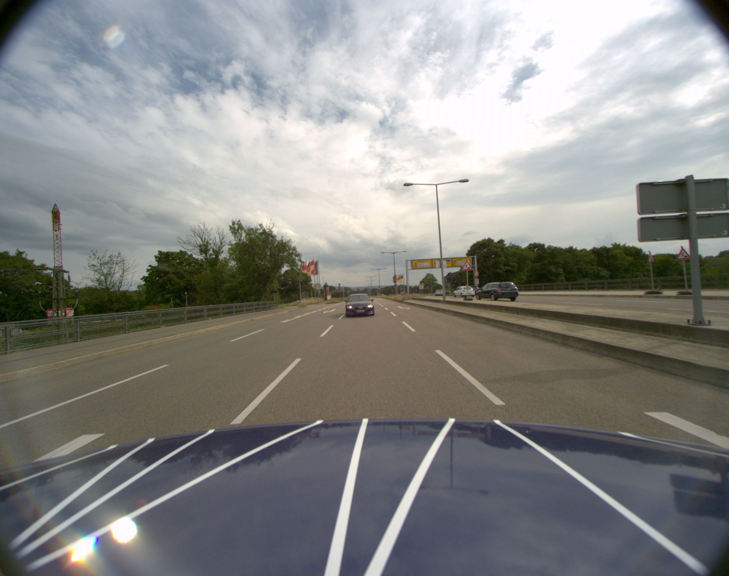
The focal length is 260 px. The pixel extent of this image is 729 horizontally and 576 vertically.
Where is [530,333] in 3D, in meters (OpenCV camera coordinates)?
(4.92, 1.29, 7.68)

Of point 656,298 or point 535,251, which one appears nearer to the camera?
point 656,298

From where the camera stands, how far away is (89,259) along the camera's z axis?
153 feet

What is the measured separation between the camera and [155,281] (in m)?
49.7

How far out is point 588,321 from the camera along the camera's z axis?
287 inches

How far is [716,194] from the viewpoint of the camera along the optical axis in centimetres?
521

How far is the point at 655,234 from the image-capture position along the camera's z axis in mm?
5227

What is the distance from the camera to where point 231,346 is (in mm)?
8977

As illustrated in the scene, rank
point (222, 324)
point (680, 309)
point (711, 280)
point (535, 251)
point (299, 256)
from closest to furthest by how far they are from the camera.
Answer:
point (680, 309) < point (222, 324) < point (711, 280) < point (299, 256) < point (535, 251)

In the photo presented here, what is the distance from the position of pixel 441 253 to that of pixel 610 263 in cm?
8408

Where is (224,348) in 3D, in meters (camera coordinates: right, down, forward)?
(-4.87, 1.97, 8.82)

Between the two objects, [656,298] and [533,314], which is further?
[656,298]

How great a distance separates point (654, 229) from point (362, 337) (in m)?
7.75

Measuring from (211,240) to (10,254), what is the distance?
140ft

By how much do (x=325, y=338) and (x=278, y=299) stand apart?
94.6ft

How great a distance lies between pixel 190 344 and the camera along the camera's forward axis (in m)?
9.97

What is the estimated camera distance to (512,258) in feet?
178

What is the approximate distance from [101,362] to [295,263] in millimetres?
24545

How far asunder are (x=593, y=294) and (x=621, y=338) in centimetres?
2146

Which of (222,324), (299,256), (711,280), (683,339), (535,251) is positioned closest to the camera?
(683,339)

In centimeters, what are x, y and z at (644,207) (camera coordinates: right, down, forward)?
(563, -169, 517)

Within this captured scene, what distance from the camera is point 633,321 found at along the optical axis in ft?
22.2

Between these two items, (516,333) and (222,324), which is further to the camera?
(222,324)
